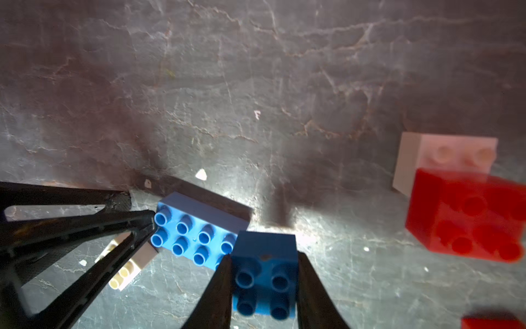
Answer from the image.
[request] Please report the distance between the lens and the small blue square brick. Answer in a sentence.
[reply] The depth is 8.7 centimetres.
